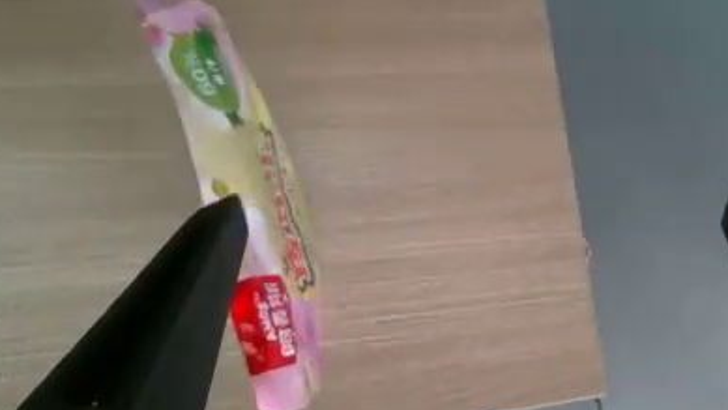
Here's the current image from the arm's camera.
From the lens, the point at <49, 352> is about 40.3 cm away.
From the lens, the point at <399, 242> is about 43.9 cm away.
From the lens, the point at <341, 219> is about 43.6 cm away.
From the lens, the point at <708, 311> is about 124.4 cm away.
From the lens, the point at <586, 150> is about 126.0 cm away.
From the lens, the point at <442, 371> is about 42.5 cm away.
